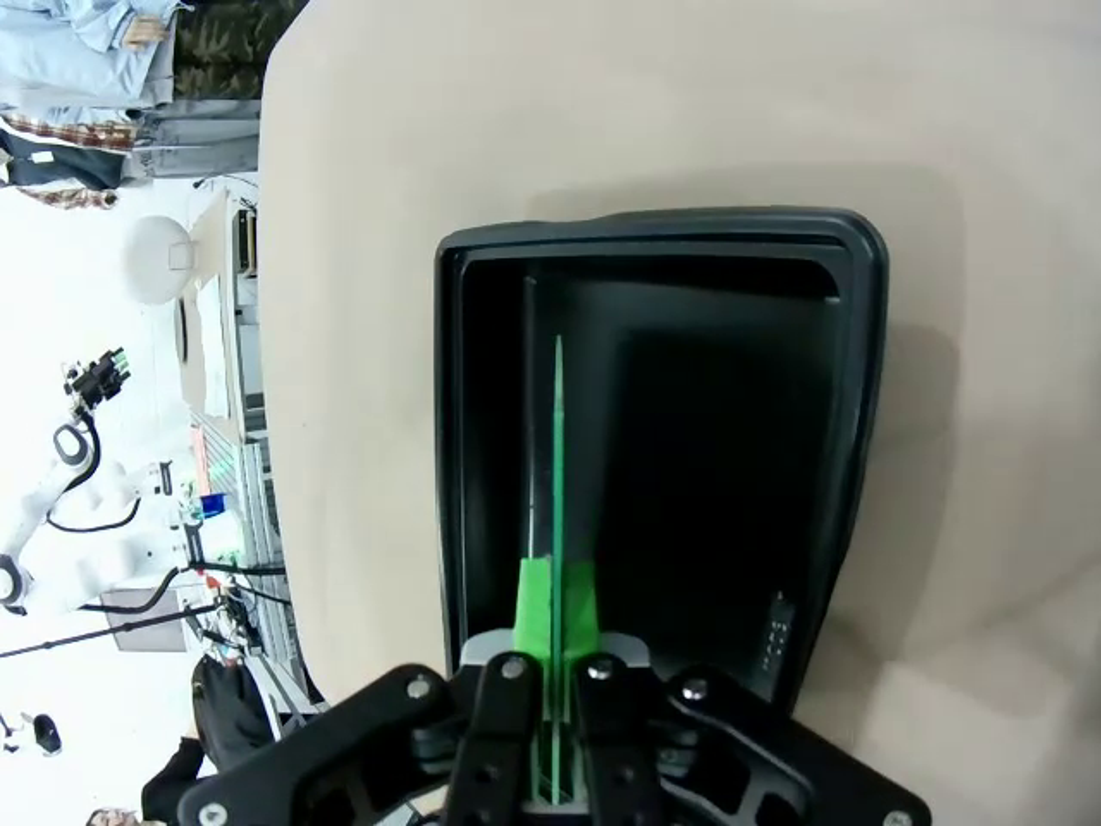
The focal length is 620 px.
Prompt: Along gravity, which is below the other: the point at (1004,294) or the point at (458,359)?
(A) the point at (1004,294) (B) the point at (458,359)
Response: A

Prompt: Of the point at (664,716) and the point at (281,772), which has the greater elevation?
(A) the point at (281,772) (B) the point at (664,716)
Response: A

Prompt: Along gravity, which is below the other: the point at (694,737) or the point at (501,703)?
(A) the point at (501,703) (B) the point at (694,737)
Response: B

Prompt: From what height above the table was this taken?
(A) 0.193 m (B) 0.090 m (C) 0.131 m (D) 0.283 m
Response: C

